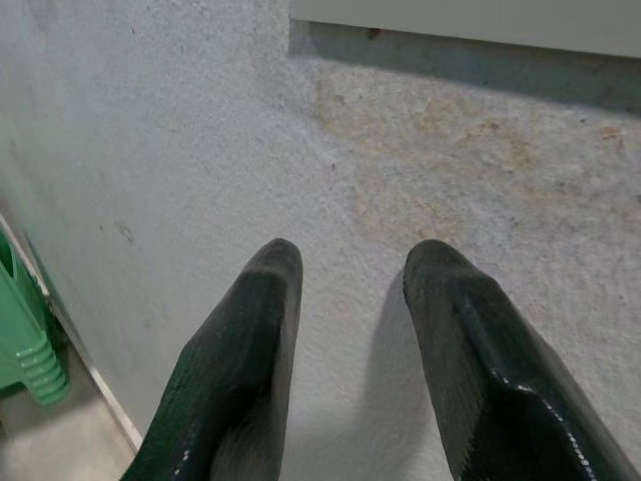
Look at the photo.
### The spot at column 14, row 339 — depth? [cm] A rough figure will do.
roughly 81 centimetres

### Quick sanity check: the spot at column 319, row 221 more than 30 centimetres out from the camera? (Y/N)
N

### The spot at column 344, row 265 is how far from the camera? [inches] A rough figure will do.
roughly 5 inches

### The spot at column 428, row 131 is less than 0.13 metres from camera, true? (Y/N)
Y

